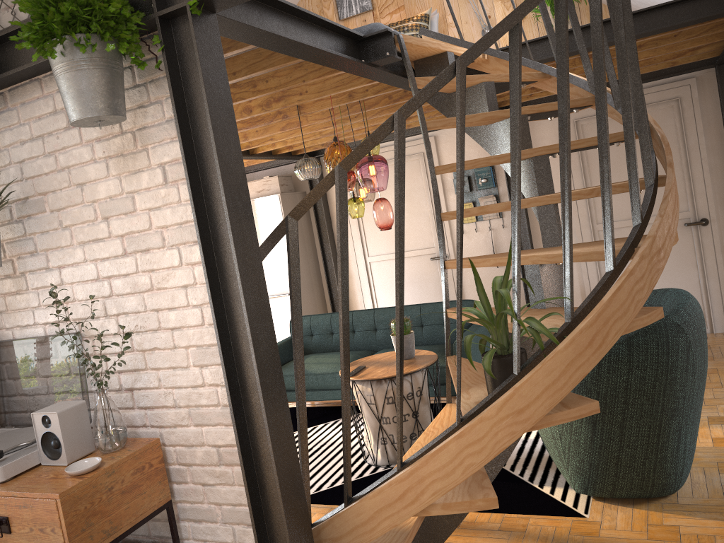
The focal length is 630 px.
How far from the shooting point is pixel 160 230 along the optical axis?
2.19 meters

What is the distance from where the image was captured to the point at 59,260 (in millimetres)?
2415

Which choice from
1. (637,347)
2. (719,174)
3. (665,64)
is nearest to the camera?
(637,347)

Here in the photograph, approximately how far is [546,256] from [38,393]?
6.96 feet

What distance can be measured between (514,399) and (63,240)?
68.8 inches

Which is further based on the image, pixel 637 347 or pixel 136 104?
pixel 637 347

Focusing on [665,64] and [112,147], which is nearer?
[112,147]

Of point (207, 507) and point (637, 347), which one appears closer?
point (207, 507)

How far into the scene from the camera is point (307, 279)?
7095 millimetres

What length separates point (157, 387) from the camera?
228cm

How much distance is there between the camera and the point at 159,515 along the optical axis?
7.72 feet

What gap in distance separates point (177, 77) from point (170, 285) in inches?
27.9

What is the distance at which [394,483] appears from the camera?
205cm

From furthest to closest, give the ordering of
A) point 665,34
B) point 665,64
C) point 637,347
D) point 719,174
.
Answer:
1. point 719,174
2. point 665,64
3. point 665,34
4. point 637,347

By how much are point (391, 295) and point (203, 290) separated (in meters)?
4.99

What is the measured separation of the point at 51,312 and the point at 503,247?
4.80 m

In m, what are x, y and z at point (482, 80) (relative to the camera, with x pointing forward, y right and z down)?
(3.34, 0.64, -0.87)

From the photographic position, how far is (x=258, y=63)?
297 centimetres

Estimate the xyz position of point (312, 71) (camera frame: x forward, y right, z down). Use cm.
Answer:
(334, -26, -92)

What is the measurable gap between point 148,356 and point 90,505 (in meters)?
0.52

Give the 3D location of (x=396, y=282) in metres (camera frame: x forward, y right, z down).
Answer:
(2.05, 0.11, 0.12)

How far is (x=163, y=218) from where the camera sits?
217 cm

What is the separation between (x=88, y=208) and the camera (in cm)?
232
